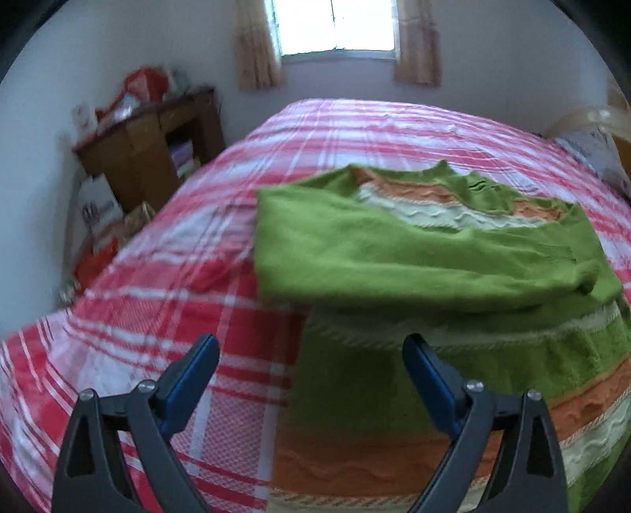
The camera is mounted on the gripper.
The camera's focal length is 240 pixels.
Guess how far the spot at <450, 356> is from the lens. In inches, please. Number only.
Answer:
4
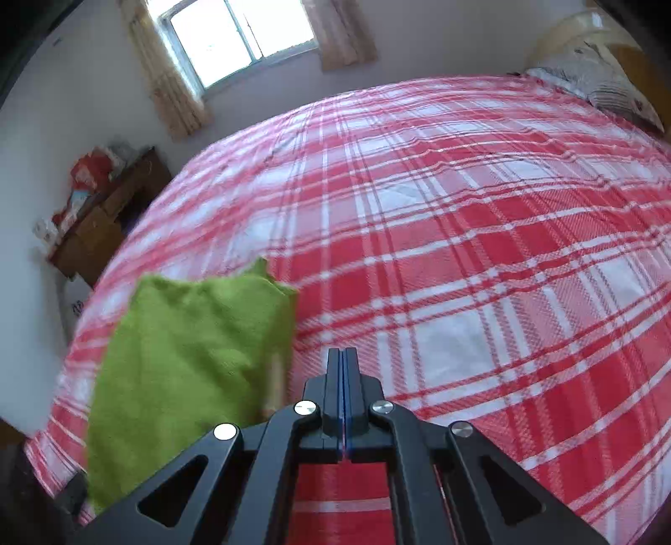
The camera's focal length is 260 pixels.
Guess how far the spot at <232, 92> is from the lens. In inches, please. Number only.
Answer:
52
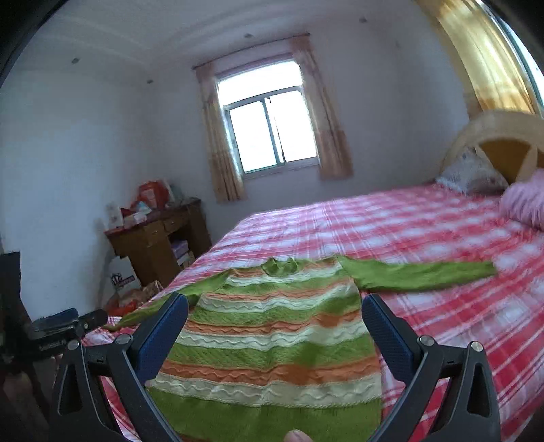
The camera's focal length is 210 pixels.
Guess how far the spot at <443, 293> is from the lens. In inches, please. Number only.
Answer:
12
